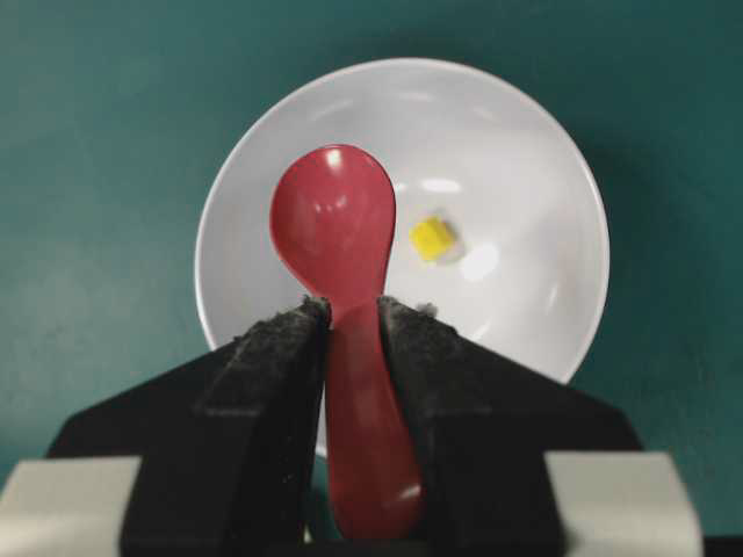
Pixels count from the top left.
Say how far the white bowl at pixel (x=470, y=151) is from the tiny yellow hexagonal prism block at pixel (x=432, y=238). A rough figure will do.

4 centimeters

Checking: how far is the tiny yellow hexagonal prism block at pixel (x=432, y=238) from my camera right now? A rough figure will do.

32 centimeters

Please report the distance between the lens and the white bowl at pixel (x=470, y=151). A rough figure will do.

31 centimeters

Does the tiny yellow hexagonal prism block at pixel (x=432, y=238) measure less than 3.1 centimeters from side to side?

yes

